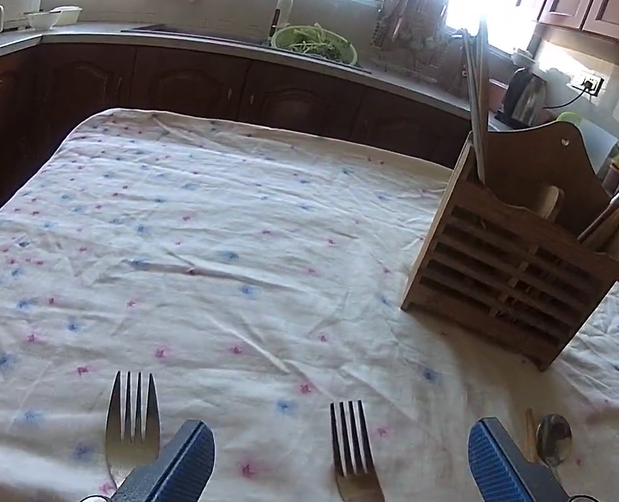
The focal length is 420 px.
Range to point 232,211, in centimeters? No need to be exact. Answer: 38 cm.
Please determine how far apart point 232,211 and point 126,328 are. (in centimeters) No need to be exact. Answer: 17 cm.
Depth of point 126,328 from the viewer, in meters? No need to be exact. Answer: 0.23 m.
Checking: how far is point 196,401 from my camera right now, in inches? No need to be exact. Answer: 8 in.
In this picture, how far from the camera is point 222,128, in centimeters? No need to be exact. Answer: 53 cm.
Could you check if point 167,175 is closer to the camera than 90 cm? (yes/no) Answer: Yes.
